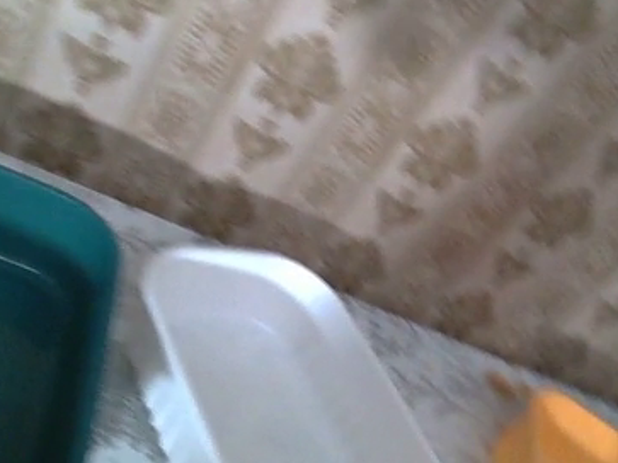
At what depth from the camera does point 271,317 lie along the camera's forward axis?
0.52 metres

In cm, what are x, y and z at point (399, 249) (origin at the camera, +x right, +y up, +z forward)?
(8.4, -1.8, 62.8)

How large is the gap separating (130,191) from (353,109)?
0.20 m

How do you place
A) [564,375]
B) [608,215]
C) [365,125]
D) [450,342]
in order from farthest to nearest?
[564,375] > [450,342] > [608,215] > [365,125]

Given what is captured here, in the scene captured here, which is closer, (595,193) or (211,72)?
(211,72)

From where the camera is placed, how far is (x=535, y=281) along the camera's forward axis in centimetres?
66.9

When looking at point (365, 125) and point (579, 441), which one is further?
point (579, 441)

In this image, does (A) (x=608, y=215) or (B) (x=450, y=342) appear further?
(B) (x=450, y=342)

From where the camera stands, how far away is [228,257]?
47.4cm

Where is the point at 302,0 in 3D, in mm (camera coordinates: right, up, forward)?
(-5, 163, 486)

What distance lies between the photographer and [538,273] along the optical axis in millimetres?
664

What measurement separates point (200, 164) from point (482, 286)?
30.7 cm

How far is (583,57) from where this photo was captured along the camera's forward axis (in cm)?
53.3

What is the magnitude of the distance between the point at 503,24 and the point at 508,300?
0.29 metres

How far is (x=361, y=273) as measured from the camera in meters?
0.64

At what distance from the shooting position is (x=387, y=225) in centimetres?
61.1

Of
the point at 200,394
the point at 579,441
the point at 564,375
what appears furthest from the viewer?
the point at 564,375

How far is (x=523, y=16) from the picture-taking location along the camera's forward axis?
50.9cm

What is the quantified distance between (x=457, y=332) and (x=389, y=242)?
15.1cm

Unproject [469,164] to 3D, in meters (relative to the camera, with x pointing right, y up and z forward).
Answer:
(0.136, 0.056, 0.581)

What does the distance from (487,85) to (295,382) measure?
10.86 inches

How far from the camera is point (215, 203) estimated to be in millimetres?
578

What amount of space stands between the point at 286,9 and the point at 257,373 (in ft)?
0.86
